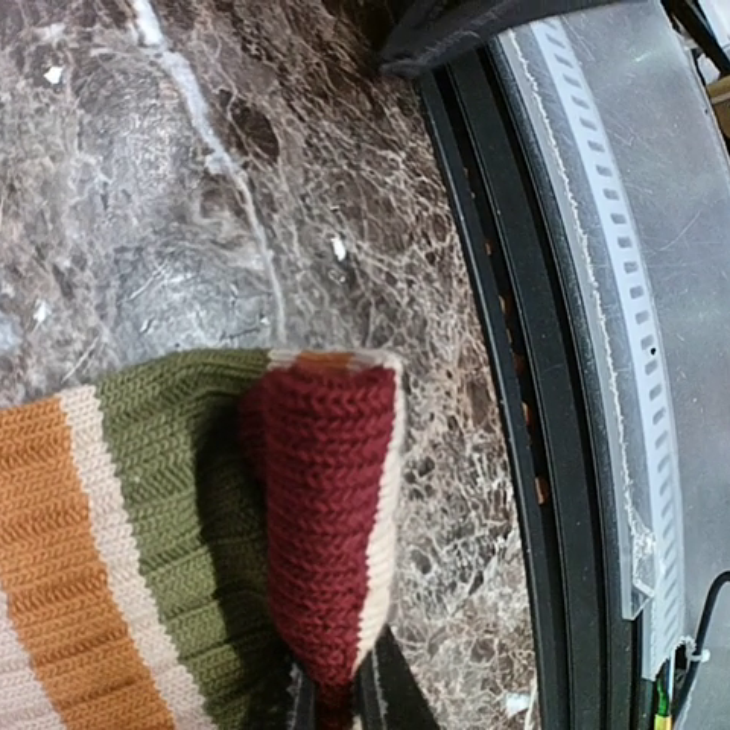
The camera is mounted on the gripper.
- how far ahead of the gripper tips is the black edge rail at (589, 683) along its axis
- around 0.03 meters
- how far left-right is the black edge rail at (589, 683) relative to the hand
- 0.10 meters to the right
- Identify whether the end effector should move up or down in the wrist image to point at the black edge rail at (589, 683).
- down
